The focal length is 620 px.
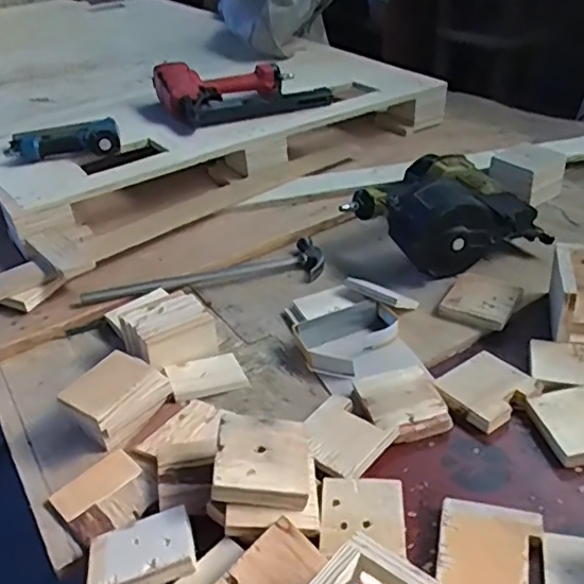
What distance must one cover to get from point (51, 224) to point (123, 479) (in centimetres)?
48.0

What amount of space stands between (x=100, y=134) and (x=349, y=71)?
1.992 feet

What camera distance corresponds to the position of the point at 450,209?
2.758ft

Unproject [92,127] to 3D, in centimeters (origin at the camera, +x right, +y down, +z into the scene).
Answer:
(-34.6, -28.5, 108.5)

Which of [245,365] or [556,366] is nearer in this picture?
[556,366]

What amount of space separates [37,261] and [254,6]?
961 mm

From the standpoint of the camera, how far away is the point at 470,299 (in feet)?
2.720

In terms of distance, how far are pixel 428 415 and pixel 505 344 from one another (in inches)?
7.36

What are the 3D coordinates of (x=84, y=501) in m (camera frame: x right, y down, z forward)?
(-0.210, 0.212, 0.630)

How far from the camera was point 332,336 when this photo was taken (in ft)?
2.664

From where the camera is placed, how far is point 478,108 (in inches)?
53.89

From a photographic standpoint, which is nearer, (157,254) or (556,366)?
(556,366)

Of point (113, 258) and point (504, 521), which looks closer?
point (504, 521)

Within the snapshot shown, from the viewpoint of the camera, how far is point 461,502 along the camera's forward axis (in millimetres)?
585

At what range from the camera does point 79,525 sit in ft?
1.997

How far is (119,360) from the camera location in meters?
0.714

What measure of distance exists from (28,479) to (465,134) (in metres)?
1.026

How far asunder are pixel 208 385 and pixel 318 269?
0.272 meters

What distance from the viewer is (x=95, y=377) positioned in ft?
2.295

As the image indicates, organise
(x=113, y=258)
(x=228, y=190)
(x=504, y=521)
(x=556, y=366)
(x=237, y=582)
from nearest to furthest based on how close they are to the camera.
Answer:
1. (x=237, y=582)
2. (x=504, y=521)
3. (x=556, y=366)
4. (x=113, y=258)
5. (x=228, y=190)

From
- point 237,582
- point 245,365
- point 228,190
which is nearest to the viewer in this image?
point 237,582

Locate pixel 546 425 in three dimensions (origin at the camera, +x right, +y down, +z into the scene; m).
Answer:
(0.268, 0.140, 0.657)

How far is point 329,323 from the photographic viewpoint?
2.670ft
